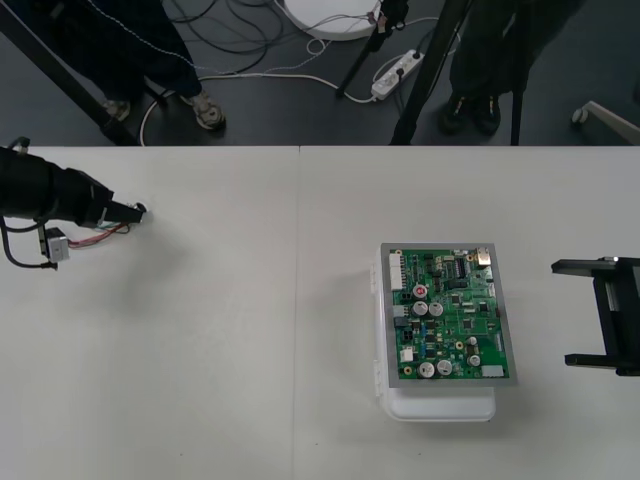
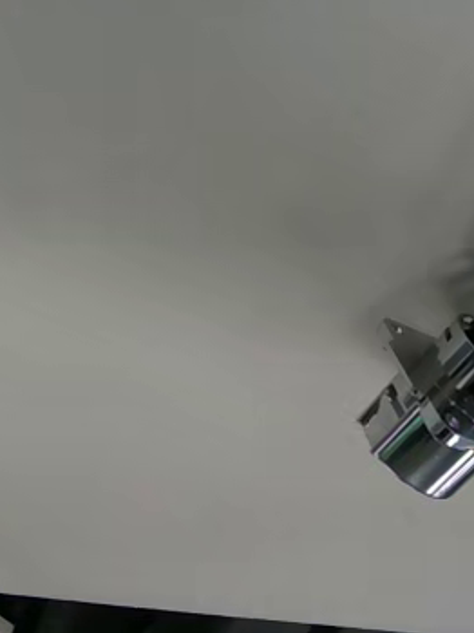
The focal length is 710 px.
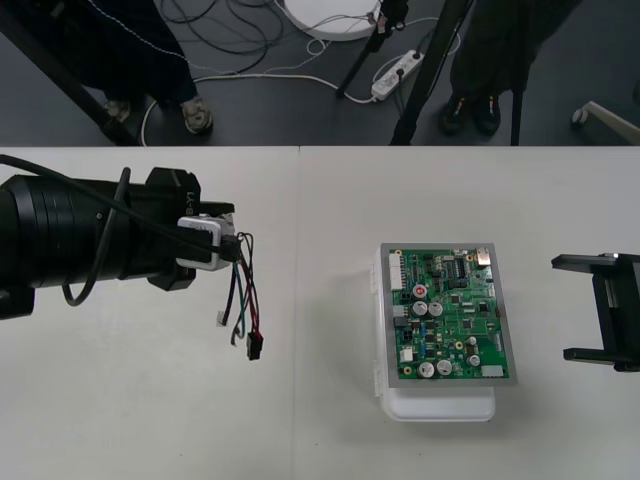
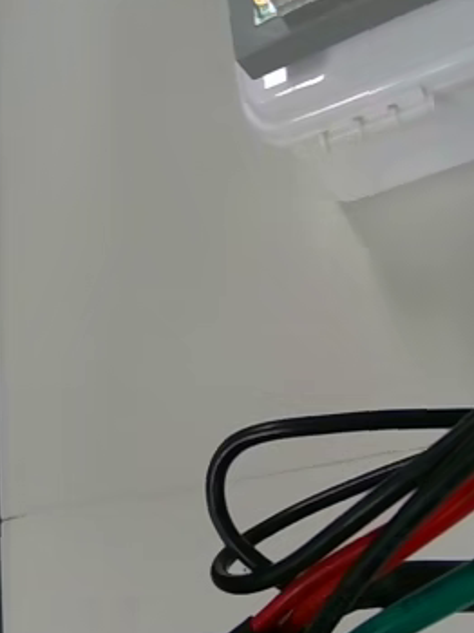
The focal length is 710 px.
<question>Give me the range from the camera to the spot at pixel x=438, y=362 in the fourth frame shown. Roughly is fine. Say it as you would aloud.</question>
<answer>thirty-five centimetres</answer>
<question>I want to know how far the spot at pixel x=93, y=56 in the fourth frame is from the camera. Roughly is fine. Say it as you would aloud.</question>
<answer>fifty-two centimetres</answer>
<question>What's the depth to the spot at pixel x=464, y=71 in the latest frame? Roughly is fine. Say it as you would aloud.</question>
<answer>twenty-eight centimetres</answer>
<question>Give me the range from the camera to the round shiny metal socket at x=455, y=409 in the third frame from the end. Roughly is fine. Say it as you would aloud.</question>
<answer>twelve centimetres</answer>
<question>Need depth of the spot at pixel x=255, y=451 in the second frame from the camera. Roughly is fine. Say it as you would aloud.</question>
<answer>twenty centimetres</answer>
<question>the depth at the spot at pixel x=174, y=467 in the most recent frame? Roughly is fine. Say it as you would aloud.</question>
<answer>forty centimetres</answer>
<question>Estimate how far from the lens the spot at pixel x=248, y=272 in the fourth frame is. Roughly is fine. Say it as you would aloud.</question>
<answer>forty-one centimetres</answer>
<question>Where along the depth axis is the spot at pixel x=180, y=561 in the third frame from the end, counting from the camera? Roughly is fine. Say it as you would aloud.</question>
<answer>twenty-seven centimetres</answer>
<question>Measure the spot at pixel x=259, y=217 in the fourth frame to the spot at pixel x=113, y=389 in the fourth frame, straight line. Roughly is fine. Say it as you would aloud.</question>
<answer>fourteen centimetres</answer>
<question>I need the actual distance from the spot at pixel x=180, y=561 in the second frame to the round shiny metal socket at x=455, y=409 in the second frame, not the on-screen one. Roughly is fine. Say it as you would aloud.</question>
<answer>eighteen centimetres</answer>
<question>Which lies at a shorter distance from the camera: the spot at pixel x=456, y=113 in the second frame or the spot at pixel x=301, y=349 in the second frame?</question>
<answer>the spot at pixel x=456, y=113 in the second frame</answer>
